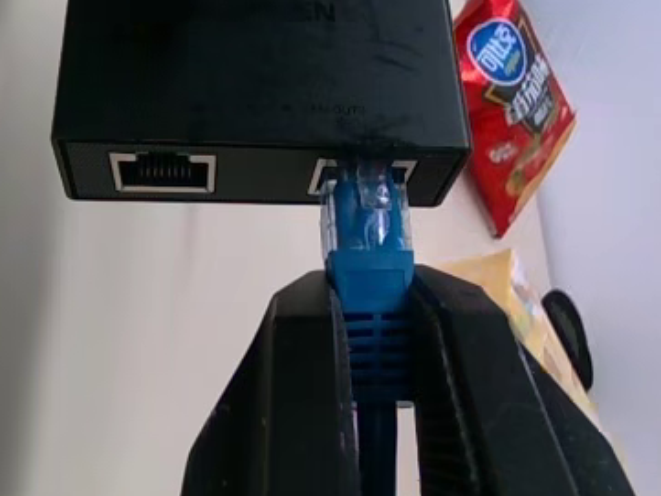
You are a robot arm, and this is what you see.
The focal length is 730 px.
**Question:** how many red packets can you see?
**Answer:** There's one red packet.

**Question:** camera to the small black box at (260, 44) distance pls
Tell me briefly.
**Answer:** That's 113 mm.

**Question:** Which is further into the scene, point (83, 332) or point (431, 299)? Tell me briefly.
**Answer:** The farther one is point (83, 332).

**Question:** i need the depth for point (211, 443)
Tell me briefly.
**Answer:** It's about 68 mm away.

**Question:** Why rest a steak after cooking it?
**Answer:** Resting lets the juices settle back into the meat so fewer run out when you cut it.

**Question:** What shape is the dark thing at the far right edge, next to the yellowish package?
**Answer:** Rounded, like an oval

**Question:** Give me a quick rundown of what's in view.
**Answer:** Two black gripper fingers are holding a blue network plug at a port on a black device. The work surface is pale. Off to the right there's a shiny red snack packet, with a yellowish package and a dark oval item below it.

